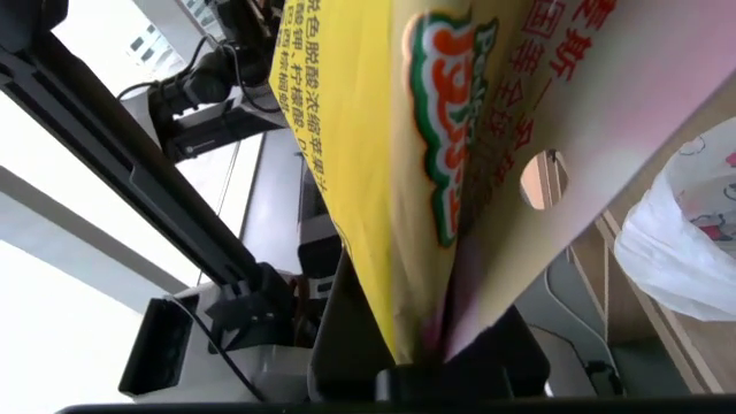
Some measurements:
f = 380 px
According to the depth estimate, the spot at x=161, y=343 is 46.8 centimetres from the camera.
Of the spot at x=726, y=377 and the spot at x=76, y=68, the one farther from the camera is the spot at x=726, y=377.
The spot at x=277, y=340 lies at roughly 43.9 centimetres from the camera.
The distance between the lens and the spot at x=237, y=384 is 41.6 centimetres.
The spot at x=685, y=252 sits 38.1 centimetres from the camera.
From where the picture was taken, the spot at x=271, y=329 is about 43.2 centimetres away.
